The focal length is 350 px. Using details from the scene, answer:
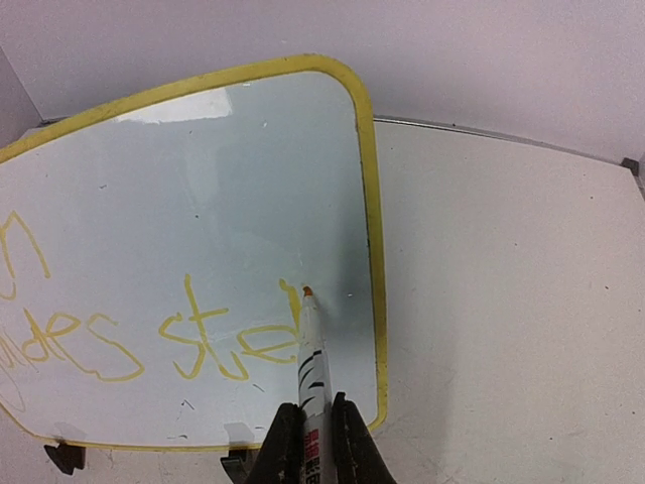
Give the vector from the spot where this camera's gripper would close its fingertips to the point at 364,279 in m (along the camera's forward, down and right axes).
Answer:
(0.055, -0.035, 0.019)

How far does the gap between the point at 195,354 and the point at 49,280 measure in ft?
0.28

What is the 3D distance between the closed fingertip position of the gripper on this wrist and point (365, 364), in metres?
0.09

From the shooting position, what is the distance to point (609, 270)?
0.27m

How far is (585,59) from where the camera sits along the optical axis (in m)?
0.29

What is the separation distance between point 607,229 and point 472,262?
0.623ft

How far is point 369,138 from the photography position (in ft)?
0.39

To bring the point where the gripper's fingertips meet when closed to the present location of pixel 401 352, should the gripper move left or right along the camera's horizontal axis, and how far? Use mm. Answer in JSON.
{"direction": "right", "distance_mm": 64}

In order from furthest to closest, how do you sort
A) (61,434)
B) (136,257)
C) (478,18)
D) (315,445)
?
1. (478,18)
2. (61,434)
3. (136,257)
4. (315,445)

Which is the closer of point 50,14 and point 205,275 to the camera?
point 205,275

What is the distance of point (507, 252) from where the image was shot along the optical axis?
293 millimetres

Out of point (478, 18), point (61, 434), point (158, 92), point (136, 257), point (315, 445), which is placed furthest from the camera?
point (478, 18)

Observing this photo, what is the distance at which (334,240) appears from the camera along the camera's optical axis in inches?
5.44

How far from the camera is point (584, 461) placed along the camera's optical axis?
17.7 cm

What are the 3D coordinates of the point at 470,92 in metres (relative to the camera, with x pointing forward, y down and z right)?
(0.385, -0.192, 0.197)

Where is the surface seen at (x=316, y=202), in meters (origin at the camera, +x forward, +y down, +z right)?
(0.130, -0.015, 0.000)

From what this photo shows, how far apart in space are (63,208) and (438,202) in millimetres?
316

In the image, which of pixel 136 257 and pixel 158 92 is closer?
pixel 158 92

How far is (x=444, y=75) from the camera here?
377mm

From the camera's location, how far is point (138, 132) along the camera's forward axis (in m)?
0.11

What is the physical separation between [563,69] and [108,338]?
512 mm

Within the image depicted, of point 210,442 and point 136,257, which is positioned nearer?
point 136,257

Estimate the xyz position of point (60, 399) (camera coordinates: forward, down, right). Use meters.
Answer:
(0.178, 0.108, -0.175)

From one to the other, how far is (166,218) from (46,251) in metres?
0.07

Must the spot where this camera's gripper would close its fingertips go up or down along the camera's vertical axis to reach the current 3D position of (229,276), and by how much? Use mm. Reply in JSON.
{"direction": "up", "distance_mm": 37}

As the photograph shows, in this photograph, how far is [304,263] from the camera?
142 mm
